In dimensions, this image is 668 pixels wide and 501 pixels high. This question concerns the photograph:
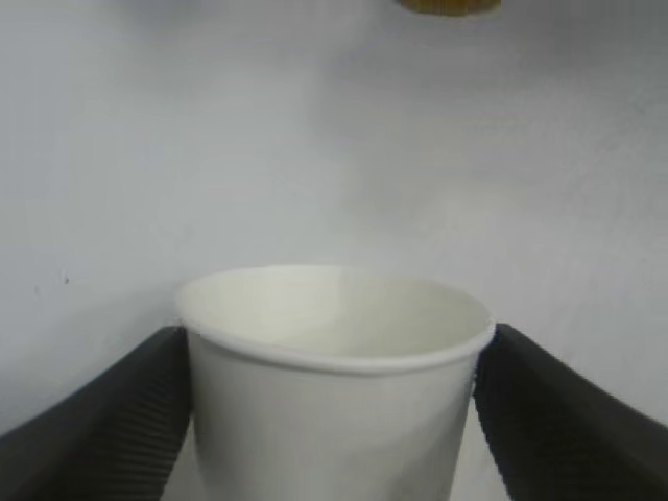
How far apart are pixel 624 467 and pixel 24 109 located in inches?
6.28

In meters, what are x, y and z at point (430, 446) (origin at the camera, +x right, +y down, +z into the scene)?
(0.016, 0.037, 0.096)

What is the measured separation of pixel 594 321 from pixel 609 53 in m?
0.073

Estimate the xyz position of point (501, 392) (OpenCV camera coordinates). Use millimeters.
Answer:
(32, 32, 109)

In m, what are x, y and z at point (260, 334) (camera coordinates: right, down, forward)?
(-0.021, 0.026, 0.144)

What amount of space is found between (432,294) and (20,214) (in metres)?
0.115

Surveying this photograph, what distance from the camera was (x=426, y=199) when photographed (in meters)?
0.148

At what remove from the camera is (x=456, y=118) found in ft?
0.486

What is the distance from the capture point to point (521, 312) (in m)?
0.148

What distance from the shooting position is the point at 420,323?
0.144 meters

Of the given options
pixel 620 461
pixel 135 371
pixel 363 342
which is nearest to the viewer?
pixel 620 461

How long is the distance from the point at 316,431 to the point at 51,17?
133 millimetres

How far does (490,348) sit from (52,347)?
116mm

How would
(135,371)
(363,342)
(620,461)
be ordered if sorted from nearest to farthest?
1. (620,461)
2. (135,371)
3. (363,342)

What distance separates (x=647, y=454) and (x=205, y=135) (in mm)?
123

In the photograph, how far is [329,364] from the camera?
0.274 feet

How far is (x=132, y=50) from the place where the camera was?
0.486ft

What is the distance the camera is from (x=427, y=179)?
0.148 metres

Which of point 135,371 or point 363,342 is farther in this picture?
point 363,342

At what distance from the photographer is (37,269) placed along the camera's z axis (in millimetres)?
149

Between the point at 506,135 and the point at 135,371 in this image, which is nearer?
the point at 135,371

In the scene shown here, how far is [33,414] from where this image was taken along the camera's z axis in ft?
0.490

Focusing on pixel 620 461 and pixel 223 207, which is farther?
pixel 223 207
